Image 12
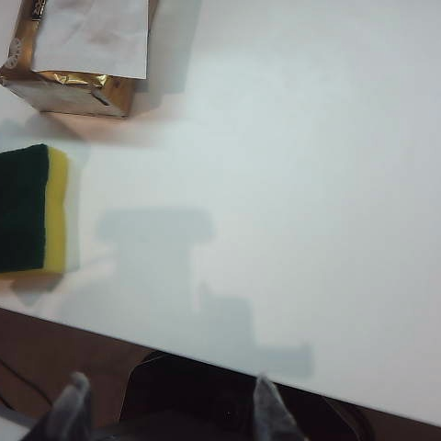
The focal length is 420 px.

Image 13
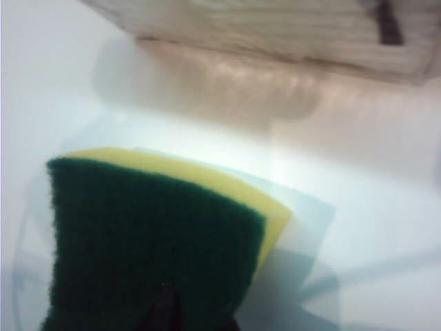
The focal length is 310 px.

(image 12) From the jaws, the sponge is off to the left as seen in the photo.
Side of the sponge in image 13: left.
